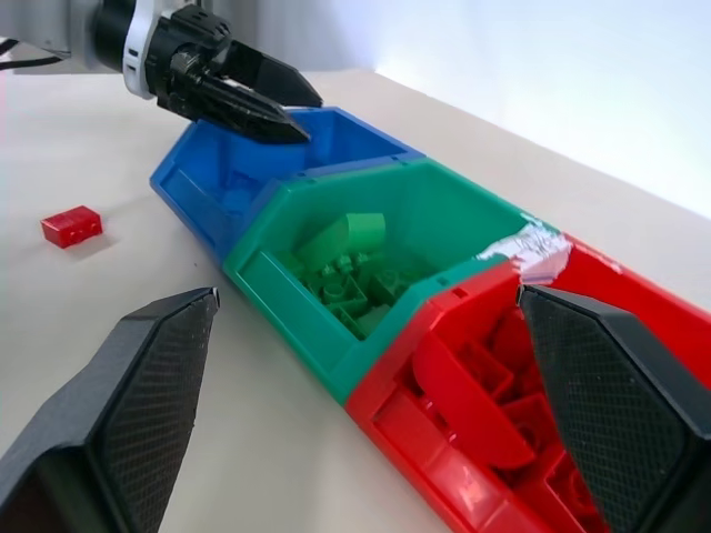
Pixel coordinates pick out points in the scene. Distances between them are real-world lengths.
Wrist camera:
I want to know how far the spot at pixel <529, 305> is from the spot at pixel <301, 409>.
6.5 inches.
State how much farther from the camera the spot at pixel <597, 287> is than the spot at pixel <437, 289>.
2.0 inches.
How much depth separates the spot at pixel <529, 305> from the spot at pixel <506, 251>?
6.6 inches.
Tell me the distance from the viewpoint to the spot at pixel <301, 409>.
9.2 inches.
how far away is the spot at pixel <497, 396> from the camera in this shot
9.0 inches.
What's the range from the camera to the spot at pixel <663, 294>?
10.1 inches.
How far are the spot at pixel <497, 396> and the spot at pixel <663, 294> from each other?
4.8 inches.
